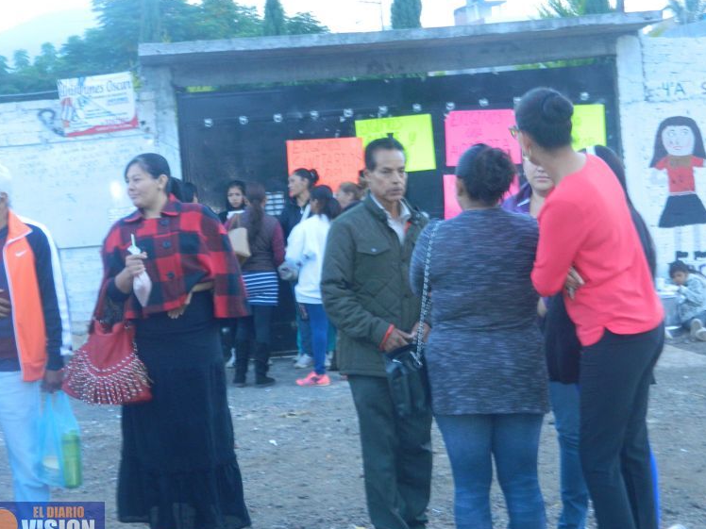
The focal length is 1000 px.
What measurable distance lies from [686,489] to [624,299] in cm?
266

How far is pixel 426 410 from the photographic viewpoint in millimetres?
4219

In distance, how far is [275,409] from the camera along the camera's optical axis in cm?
830

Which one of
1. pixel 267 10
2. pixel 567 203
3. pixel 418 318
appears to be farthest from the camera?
pixel 267 10

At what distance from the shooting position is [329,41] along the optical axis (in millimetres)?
9661

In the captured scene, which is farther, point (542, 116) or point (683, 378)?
point (683, 378)

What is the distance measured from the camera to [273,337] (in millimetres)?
10572

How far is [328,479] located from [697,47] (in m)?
7.23

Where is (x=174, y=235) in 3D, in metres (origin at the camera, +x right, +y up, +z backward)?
(-0.87, 0.14, -4.87)

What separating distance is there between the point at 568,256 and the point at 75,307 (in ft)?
25.9

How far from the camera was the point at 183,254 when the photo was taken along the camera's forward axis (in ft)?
15.9

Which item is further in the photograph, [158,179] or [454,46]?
[454,46]

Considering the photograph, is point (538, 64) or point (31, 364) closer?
point (31, 364)

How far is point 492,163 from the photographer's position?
3912 mm

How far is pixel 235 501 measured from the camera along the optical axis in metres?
4.97

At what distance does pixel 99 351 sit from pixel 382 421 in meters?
1.39

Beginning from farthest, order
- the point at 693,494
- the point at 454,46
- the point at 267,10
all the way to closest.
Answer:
the point at 267,10, the point at 454,46, the point at 693,494

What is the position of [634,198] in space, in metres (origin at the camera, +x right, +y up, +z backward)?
(3.10, 0.73, -10.97)

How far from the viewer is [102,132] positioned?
10265 mm

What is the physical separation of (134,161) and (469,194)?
1812mm

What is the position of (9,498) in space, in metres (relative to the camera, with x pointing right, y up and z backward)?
(-2.06, -1.41, -6.04)

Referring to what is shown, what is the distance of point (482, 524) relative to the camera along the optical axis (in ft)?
12.9

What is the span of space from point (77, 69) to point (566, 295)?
2930 cm
